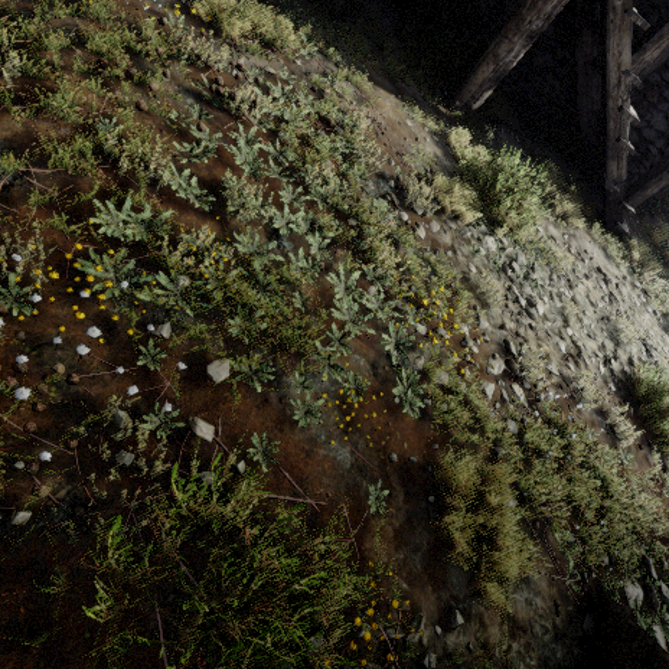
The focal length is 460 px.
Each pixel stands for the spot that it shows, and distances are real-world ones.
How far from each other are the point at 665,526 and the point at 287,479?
398 centimetres

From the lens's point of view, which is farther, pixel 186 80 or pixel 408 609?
pixel 186 80

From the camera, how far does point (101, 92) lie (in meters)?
3.51

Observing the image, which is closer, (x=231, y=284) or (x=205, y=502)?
(x=205, y=502)

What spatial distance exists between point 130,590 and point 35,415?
92 cm

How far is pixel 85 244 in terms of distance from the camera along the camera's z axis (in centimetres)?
288

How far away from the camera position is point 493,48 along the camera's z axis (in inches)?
252

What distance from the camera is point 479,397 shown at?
12.6 ft

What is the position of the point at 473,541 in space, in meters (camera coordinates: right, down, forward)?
(1.01, 1.49, 3.19)

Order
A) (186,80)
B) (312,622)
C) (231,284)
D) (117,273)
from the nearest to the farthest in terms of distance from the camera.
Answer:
(312,622), (117,273), (231,284), (186,80)

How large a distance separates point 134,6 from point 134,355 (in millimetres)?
3467

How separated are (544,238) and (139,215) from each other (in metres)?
5.34

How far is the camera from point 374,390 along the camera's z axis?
3.43 metres

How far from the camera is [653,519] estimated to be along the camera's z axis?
445 centimetres

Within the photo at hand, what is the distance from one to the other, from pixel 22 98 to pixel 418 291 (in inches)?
124

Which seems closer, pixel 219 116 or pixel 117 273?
pixel 117 273

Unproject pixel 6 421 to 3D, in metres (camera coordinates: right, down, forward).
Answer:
(-1.48, 0.40, 2.24)

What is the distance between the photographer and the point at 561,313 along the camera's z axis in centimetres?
563

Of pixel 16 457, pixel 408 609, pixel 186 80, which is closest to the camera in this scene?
pixel 16 457

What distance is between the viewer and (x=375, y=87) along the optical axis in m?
5.99

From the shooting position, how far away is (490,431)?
3855mm

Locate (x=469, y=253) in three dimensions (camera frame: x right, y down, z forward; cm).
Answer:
(156, -92, 516)

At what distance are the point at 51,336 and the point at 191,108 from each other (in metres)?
2.34
